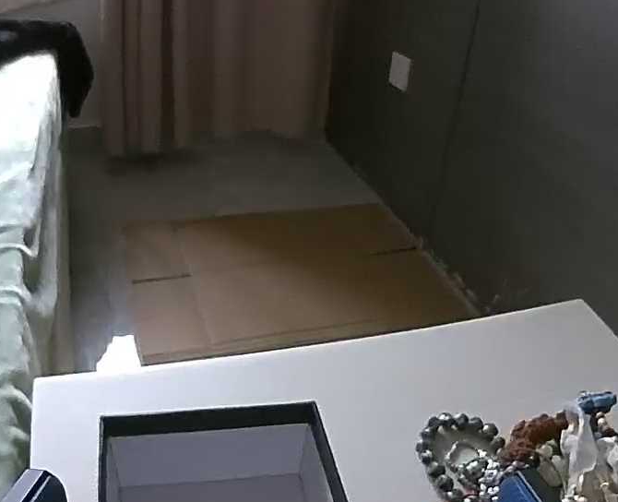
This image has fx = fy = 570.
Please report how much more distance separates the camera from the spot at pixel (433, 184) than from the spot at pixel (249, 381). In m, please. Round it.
1.0 meters.

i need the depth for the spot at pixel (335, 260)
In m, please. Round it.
1.3 meters.

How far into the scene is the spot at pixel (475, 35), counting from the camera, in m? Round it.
1.1 meters.

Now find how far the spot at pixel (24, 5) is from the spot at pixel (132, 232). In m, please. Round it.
0.8 meters.

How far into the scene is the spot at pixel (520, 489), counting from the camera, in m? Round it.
0.1 meters.

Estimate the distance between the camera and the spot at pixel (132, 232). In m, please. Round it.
1.3 meters.

